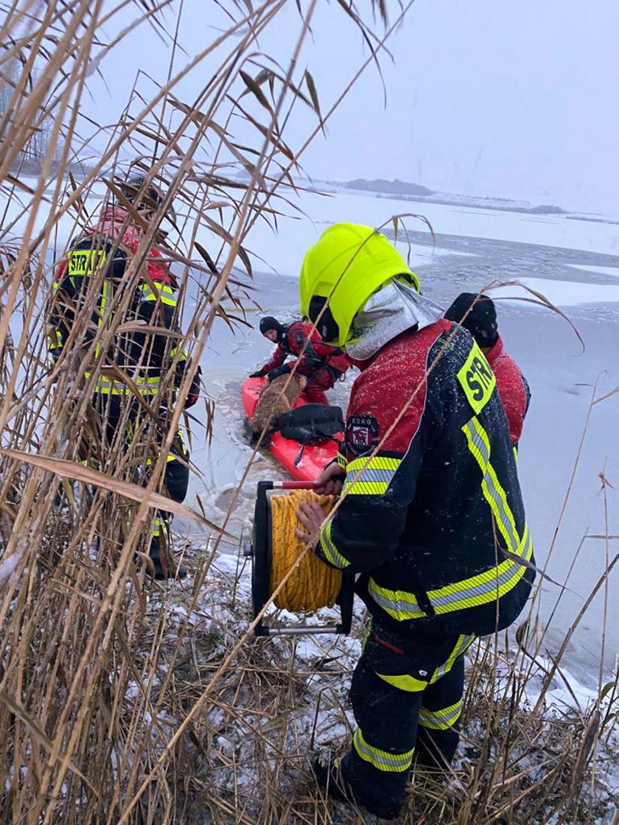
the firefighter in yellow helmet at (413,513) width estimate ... 0.61 m.
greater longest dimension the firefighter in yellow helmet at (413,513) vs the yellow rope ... The firefighter in yellow helmet.
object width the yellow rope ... 0.19 m.
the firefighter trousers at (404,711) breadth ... 0.33 m.
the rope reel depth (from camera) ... 2.56 m.
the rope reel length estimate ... 0.45 m.
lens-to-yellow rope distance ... 2.56 m.
